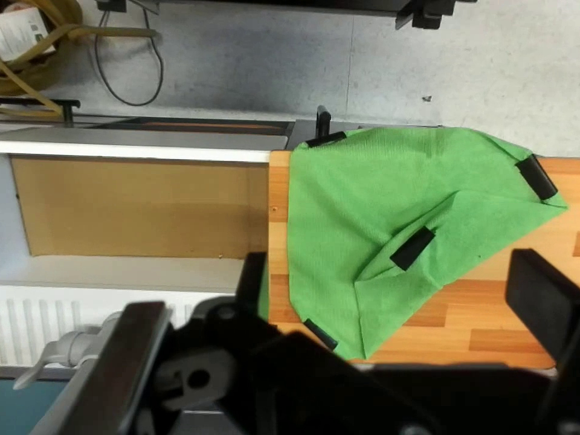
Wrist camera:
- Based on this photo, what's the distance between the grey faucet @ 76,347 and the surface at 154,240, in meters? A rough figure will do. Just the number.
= 0.16
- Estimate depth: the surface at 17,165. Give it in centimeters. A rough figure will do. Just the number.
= 59
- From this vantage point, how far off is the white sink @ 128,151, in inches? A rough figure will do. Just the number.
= 20
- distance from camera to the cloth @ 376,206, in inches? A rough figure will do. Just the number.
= 19
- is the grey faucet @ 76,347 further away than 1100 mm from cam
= No
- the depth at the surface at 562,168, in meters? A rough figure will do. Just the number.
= 0.46
